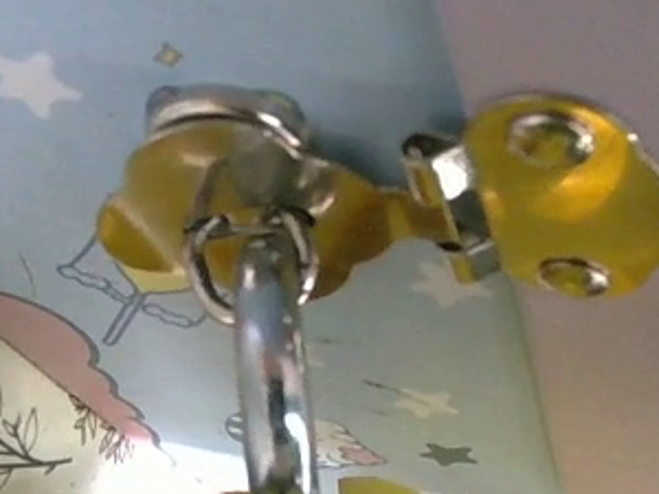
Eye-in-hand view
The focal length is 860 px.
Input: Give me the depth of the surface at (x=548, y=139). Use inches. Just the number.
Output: 2.1
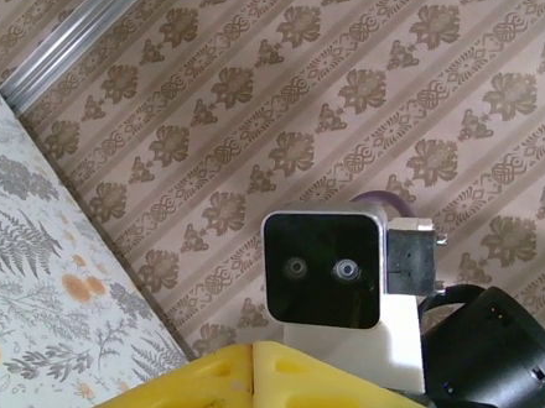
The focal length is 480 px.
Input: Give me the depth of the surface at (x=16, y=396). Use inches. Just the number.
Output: 14.5
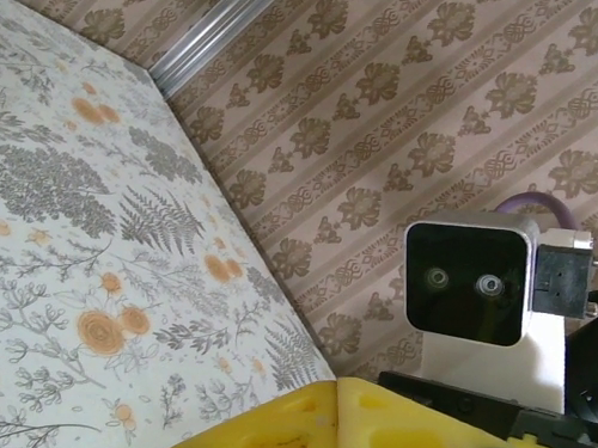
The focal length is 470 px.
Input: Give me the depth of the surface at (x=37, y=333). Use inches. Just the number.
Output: 12.7
